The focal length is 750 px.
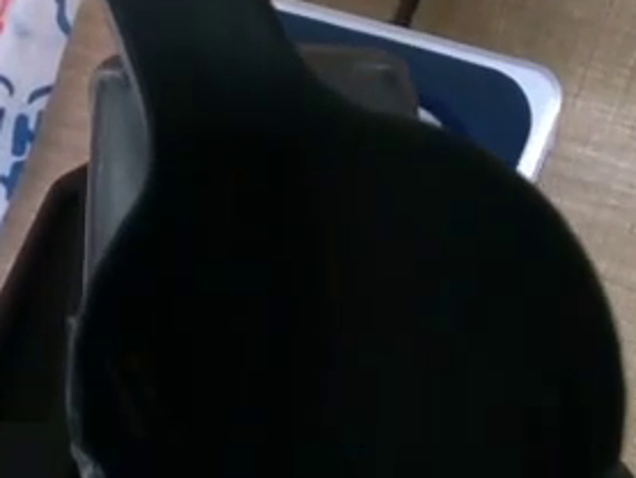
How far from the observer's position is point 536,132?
7.01 inches

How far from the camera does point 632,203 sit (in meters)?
0.206

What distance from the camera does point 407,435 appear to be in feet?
0.174

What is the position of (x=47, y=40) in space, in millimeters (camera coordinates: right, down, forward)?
(-81, -61, 216)

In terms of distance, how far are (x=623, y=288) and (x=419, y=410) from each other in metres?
0.165

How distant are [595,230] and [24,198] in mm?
170

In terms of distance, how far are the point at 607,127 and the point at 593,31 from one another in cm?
2.5

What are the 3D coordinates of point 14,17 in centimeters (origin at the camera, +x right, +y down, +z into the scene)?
(-8.4, -6.3, 19.8)

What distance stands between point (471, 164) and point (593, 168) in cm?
16.2

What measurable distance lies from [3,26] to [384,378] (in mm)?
182

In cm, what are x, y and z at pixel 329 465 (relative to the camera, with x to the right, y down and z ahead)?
(0.1, 1.5, 5.2)

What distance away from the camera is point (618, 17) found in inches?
8.26

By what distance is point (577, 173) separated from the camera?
208mm

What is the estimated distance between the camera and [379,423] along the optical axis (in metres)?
0.053

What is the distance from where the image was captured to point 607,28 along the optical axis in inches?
8.28

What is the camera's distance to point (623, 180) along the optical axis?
0.207 metres

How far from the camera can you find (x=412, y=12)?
0.220m

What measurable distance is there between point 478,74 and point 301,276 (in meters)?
0.141
